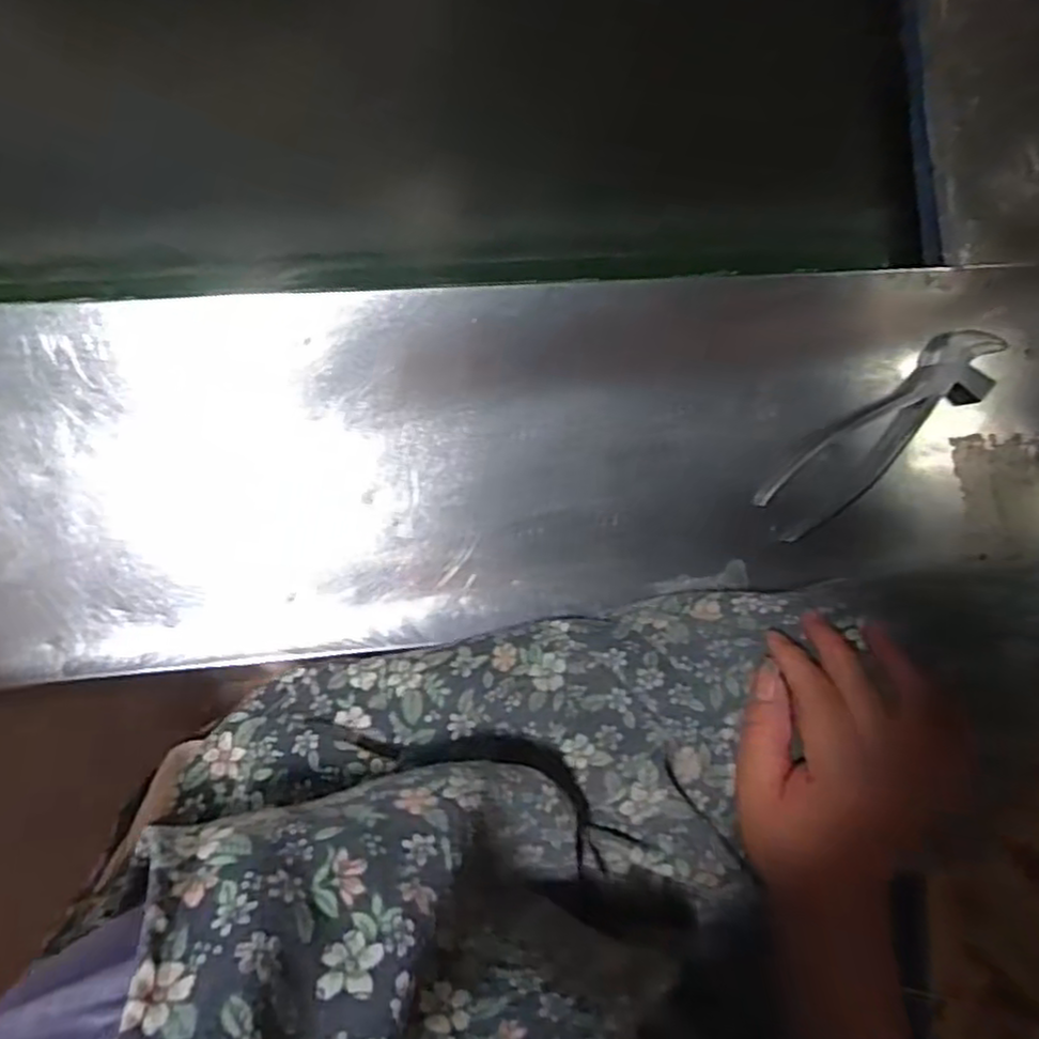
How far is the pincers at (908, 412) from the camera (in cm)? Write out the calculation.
Endpoints: (778, 527), (1007, 347)
Real size ≈ 18.8 cm
Size in pixels = √((1007 - 778)² + (527 - 347)²) = 291 px
Focal length ≈ 740 px
Distance from the camera = focal length × real size / size in pixels = 740 × 18.8 / 291 = 47.8 cm
